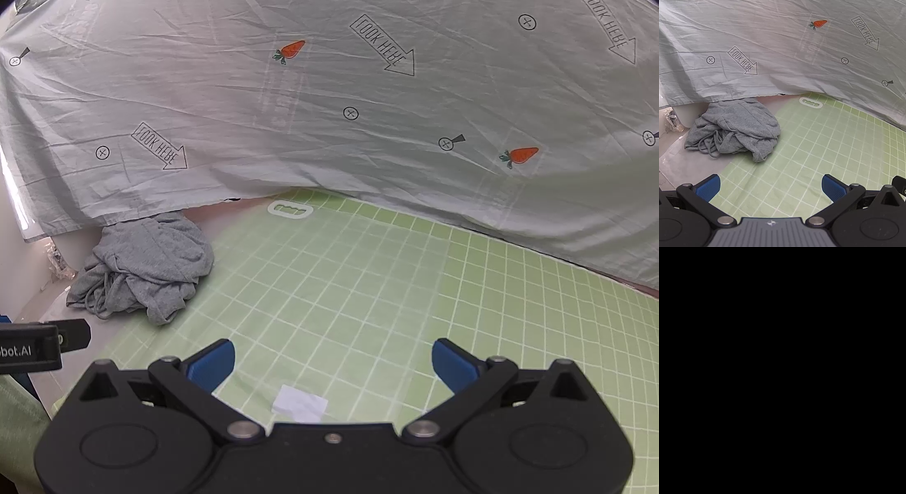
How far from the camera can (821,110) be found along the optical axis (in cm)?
59.4

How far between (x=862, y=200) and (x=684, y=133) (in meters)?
0.566

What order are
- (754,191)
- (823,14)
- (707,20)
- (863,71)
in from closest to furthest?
(754,191), (707,20), (823,14), (863,71)

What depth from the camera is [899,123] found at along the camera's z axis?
0.538 metres

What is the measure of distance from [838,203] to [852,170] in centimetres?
37.6

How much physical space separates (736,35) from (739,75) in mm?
156

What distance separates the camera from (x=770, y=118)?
1.608ft

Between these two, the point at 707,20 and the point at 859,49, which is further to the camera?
the point at 859,49

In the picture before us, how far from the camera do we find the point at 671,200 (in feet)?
0.223

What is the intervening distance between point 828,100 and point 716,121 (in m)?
0.463

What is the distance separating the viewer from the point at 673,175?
346 millimetres

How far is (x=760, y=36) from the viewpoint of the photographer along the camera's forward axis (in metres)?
0.513

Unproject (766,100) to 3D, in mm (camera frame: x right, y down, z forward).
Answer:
(-66, -96, 629)

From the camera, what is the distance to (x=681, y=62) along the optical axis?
367 mm

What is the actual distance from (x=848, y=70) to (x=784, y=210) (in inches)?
21.89

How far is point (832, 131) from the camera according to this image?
510mm

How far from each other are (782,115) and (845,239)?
521mm

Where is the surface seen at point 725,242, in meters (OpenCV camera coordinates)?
(-0.020, 0.043, 0.041)

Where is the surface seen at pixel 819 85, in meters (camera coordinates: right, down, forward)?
(0.158, -0.161, 0.629)

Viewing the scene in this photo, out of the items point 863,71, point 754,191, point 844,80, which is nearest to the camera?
point 754,191

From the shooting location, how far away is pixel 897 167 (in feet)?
1.313

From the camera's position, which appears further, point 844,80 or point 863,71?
point 844,80

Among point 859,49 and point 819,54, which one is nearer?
point 859,49
